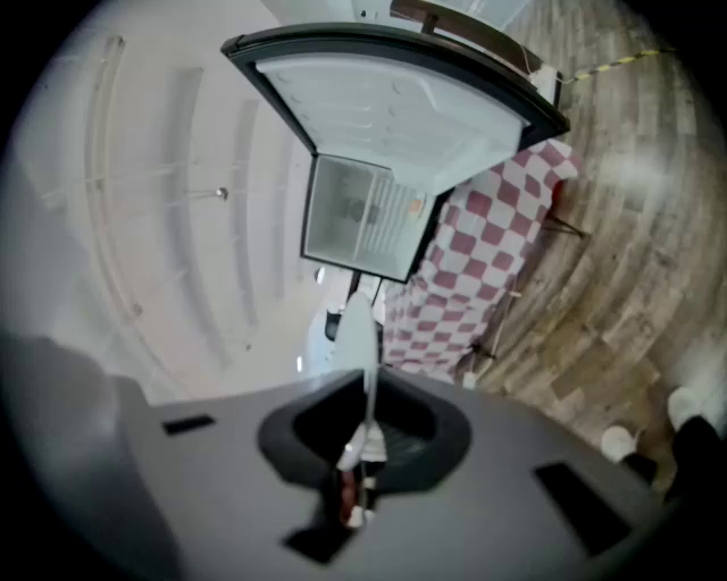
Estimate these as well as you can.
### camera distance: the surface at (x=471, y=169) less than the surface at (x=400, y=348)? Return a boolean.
true

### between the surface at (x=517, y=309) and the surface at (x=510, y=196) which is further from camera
surface at (x=517, y=309)

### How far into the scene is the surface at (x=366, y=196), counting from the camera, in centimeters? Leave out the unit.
70

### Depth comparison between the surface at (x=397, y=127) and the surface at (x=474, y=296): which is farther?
surface at (x=474, y=296)

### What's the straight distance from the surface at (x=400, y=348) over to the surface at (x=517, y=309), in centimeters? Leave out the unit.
76

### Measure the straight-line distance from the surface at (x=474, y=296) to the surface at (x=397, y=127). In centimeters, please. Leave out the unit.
56

